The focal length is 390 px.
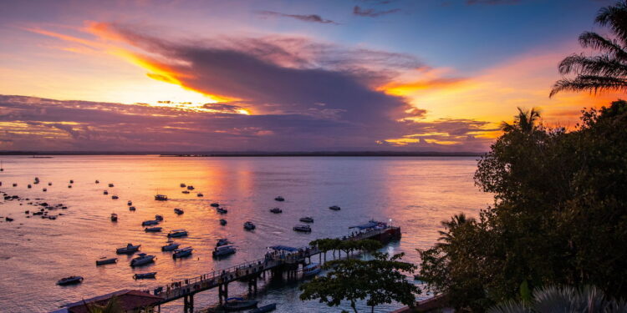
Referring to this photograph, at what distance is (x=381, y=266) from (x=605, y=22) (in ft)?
56.4

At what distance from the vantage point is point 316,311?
40531 millimetres

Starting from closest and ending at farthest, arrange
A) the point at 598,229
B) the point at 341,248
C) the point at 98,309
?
the point at 98,309 → the point at 598,229 → the point at 341,248

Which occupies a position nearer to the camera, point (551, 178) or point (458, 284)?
point (551, 178)

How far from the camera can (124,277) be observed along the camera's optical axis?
171 ft

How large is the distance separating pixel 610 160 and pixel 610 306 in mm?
8210

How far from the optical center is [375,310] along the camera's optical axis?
4028 cm

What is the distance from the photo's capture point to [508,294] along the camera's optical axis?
16078 millimetres

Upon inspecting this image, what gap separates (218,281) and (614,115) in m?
39.7

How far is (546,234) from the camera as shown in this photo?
15484mm

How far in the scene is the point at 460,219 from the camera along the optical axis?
3362 centimetres

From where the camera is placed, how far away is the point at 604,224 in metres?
14.5

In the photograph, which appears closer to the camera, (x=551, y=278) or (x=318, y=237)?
(x=551, y=278)

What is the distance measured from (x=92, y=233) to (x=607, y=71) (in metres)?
84.2

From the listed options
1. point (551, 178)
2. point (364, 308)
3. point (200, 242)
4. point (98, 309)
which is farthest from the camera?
point (200, 242)

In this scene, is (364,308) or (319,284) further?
(364,308)

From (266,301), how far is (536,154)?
35.6 m

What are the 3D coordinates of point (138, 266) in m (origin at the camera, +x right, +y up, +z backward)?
(-25.25, -15.91, -56.56)

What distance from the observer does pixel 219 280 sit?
148 feet

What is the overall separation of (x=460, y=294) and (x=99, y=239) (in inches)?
2723

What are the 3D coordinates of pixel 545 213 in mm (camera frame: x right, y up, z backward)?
(9857, -2415, -16672)

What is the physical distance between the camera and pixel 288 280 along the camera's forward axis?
177 ft

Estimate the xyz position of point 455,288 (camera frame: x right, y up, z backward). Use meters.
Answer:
(7.61, -7.10, -21.08)
